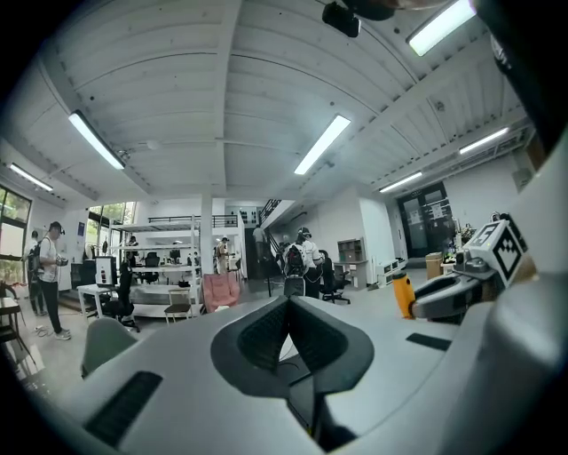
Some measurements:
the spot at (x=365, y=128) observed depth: 1.655 metres
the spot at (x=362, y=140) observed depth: 1.784 metres
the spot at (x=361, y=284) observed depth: 3.185 metres
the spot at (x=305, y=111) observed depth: 1.423 metres
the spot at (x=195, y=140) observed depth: 1.591 metres
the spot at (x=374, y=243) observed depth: 3.418 metres
